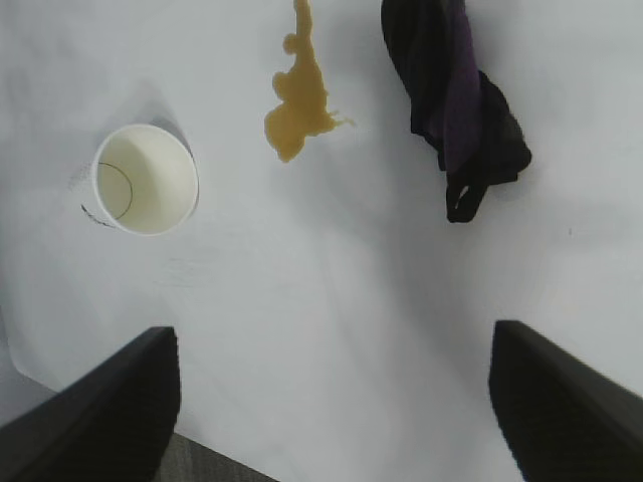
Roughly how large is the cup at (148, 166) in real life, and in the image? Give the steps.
True size ≈ 8.5 cm
Edges: (131, 233), (158, 128)
Apparent size = √((158 − 131)² + (233 − 128)²) = 108 px
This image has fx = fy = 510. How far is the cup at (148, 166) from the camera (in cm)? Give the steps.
Depth = focal length × true size / apparent size = 510 × 8.5 / 108 = 40.1 cm
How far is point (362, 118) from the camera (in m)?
0.320
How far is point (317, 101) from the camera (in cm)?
33.8
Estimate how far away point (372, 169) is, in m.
0.321
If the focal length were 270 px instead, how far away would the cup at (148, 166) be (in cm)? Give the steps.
Depth = focal length × true size / apparent size = 270 × 8.5 / 108 = 21.2 cm
